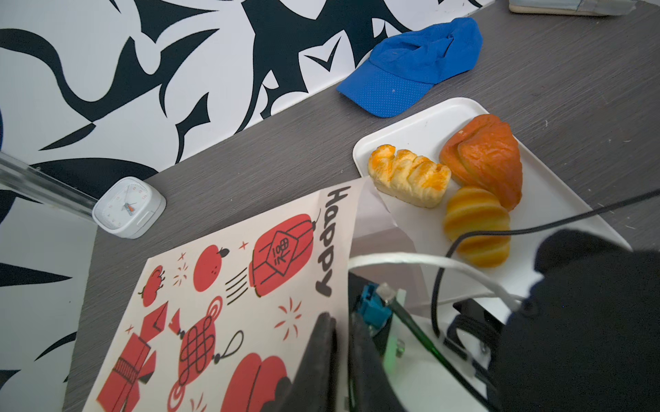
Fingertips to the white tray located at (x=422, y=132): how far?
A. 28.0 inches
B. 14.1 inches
B. 14.1 inches
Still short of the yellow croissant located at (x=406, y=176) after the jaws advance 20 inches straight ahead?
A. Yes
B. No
B. No
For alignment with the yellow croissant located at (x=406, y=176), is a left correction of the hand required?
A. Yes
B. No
B. No
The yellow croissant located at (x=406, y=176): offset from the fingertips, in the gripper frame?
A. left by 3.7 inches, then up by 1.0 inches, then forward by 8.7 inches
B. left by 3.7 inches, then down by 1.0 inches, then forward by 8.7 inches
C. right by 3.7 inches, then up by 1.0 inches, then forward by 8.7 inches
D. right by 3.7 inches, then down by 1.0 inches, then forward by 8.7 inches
D. right by 3.7 inches, then down by 1.0 inches, then forward by 8.7 inches
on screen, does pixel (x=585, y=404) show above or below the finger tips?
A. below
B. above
A. below
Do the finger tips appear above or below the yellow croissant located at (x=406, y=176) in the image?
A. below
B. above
A. below
